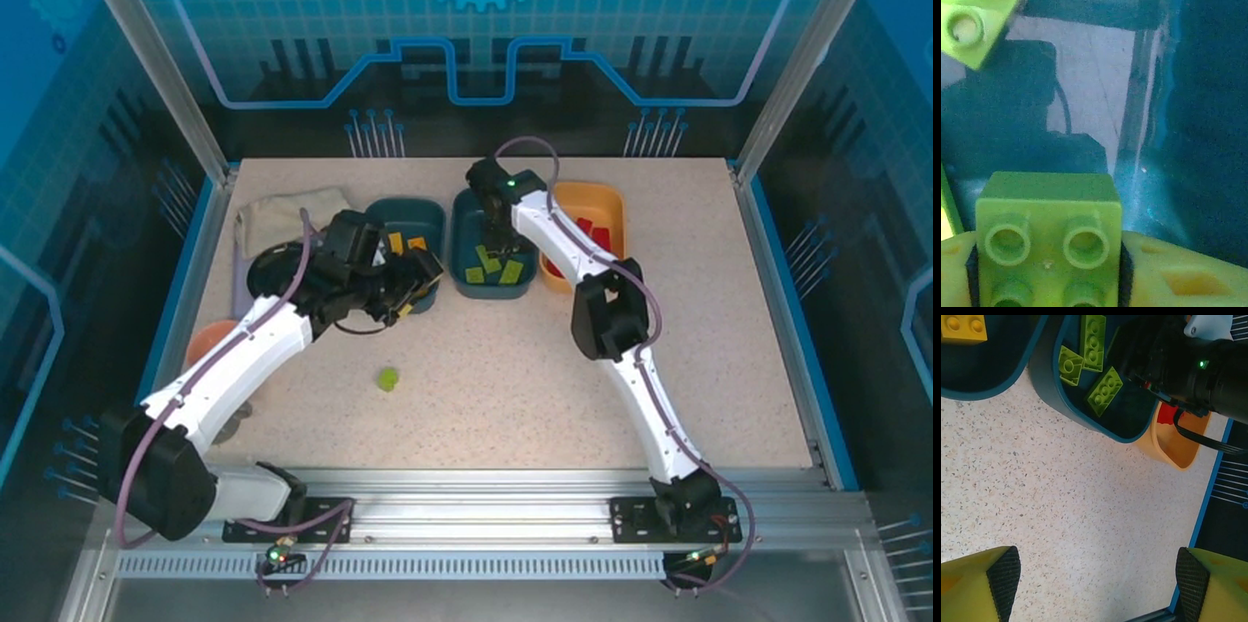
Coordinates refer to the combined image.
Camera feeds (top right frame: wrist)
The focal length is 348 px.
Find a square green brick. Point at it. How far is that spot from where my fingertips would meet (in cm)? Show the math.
Where the fingertips would meet: at (1049, 249), depth ≈ 9.3 cm
Square green brick: at (1047, 236), depth ≈ 7.7 cm
Forward = object depth − fingertip depth = 7.7 − 9.3 = -1.6 cm
Right of the fingertips ≈ -0.1 cm
Down from the fingertips ≈ -0.9 cm
Straight-line distance = √(forward² + right² + down²) = √((-1.6)² + (-0.1)² + (-0.9)²) = 1.8 cm
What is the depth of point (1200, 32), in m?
0.104
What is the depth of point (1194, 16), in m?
0.107
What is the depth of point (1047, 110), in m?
0.113
